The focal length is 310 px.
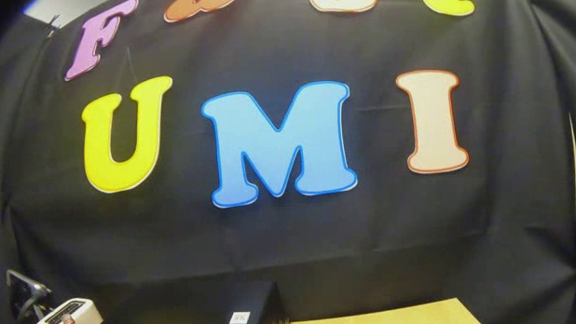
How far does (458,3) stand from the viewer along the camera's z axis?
65.2cm

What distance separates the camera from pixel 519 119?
0.574 meters

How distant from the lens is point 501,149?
590 millimetres

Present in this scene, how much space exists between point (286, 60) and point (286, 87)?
7.8cm

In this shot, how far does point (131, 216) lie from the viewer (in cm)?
69.7

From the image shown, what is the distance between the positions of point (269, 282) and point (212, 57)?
60.9cm

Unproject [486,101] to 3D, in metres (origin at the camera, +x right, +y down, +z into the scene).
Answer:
(0.465, -0.196, 0.610)

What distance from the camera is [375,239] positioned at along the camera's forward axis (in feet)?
2.047

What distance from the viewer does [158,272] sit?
2.226 ft

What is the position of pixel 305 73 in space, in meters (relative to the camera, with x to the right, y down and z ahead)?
(0.027, -0.236, 0.674)

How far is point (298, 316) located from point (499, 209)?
58.4 centimetres

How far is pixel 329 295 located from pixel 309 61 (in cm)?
62.5

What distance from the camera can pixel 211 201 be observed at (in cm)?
67.5

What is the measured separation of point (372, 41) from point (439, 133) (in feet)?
1.009

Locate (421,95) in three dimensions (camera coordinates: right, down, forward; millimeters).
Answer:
(296, -189, 636)

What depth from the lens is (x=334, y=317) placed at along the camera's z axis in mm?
623

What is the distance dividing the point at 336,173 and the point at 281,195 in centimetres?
13.0

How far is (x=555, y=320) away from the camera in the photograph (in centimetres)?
44.3

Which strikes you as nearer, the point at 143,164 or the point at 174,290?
the point at 174,290
